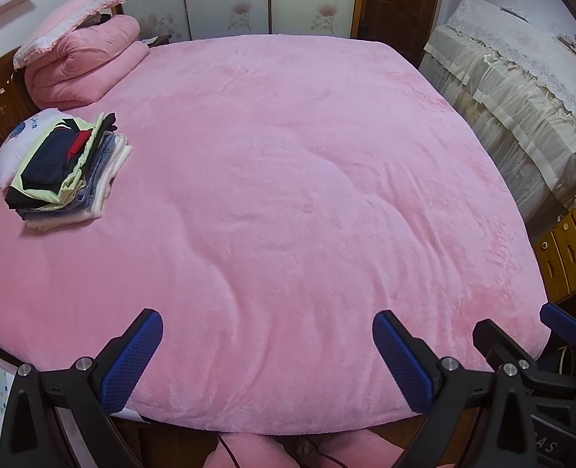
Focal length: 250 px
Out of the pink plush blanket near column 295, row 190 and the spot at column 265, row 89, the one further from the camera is the spot at column 265, row 89.
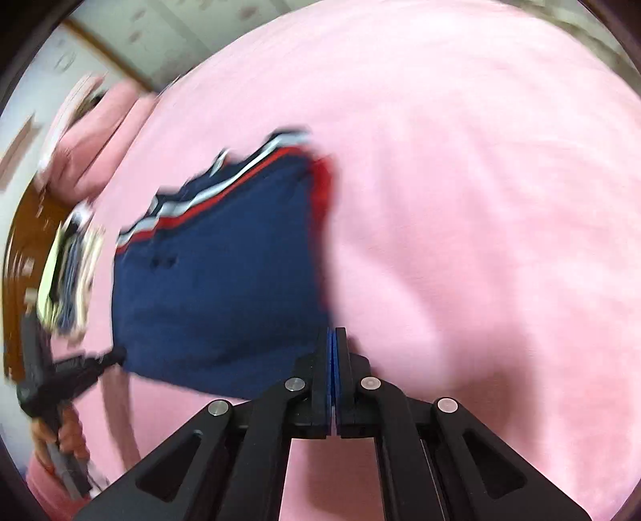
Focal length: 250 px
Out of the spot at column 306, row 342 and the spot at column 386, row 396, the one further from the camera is the spot at column 306, row 342.
